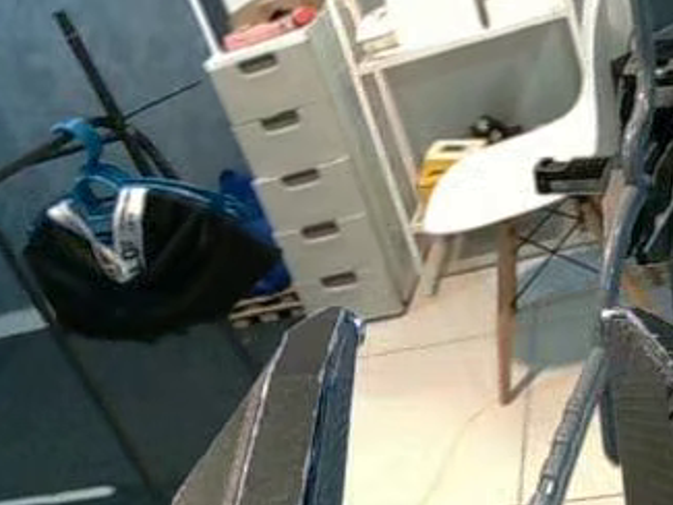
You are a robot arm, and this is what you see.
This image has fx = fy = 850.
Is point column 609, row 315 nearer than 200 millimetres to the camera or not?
Yes.
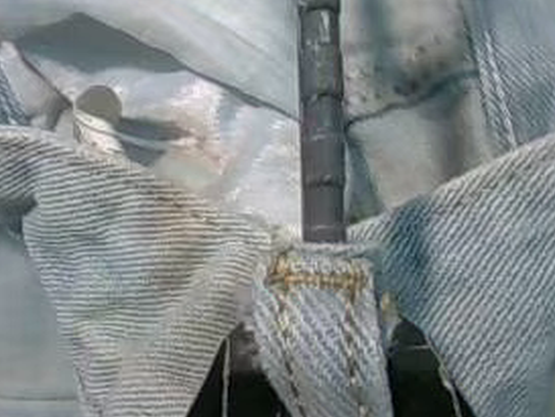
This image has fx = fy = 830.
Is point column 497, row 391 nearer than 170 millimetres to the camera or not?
Yes.
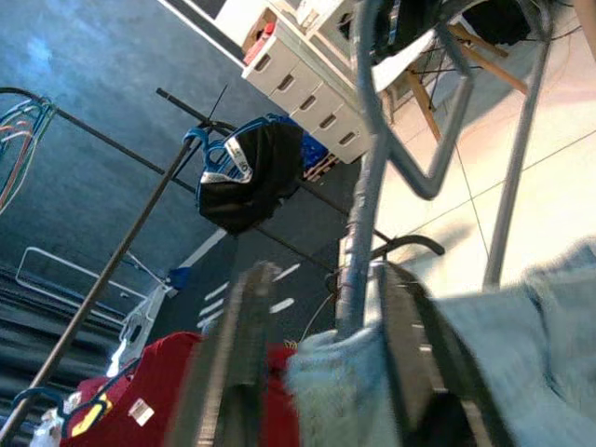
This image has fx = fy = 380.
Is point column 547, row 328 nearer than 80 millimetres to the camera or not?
No.
